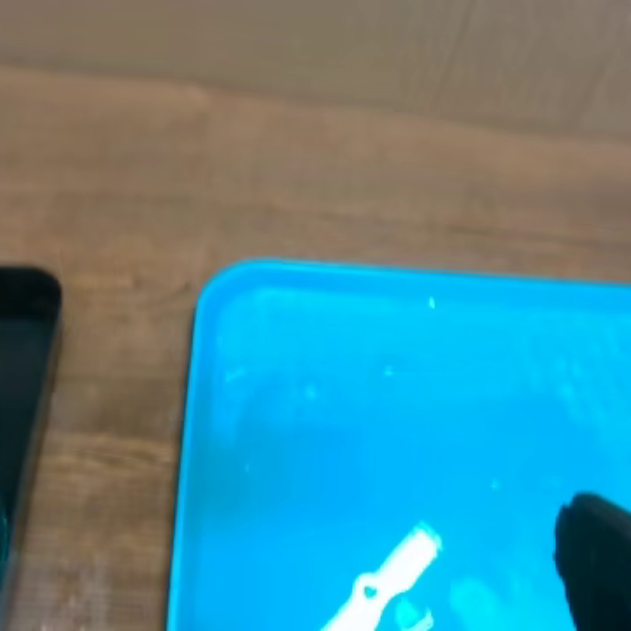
### How far must the end effector move forward until its tips are level with the light blue plate located at (419, 400)?
[A] 22.9 cm
[B] 7.9 cm
[C] 39.0 cm
[D] 13.5 cm
[A]

### Does the end effector need a leftward or rightward shift to align with the light blue plate located at (419, 400)?
[A] left
[B] right
[B]

